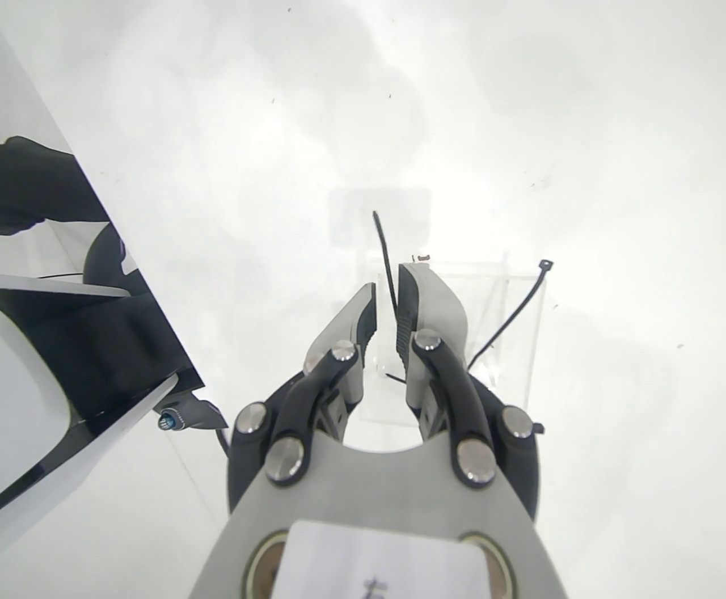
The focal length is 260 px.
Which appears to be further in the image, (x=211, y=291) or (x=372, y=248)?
(x=211, y=291)

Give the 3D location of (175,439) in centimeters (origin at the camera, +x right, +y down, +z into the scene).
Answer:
(-94.9, 72.1, 114.6)

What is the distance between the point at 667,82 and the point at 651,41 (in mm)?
23

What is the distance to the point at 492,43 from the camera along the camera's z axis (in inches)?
5.48

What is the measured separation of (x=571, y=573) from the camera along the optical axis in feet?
0.644

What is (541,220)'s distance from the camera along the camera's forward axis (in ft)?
0.499

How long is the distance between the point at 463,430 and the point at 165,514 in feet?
6.544

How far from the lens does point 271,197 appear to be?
172mm

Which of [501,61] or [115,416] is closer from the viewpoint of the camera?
[501,61]

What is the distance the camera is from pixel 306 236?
0.570 ft

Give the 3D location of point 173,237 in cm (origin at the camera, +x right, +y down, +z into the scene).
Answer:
(-15.8, -3.2, 18.8)

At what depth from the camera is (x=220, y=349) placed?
0.661 feet

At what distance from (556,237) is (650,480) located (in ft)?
0.602

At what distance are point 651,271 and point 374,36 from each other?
0.213 meters

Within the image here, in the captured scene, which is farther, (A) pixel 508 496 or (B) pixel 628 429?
(B) pixel 628 429

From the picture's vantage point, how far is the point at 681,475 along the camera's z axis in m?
0.169

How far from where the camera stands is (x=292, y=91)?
15.7cm
